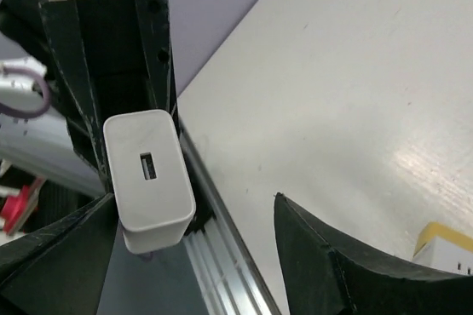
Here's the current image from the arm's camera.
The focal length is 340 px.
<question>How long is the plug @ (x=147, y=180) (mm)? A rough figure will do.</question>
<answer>62</answer>
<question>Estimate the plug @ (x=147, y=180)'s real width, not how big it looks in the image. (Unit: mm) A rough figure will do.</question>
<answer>30</answer>
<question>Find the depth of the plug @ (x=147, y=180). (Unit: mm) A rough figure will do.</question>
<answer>138</answer>
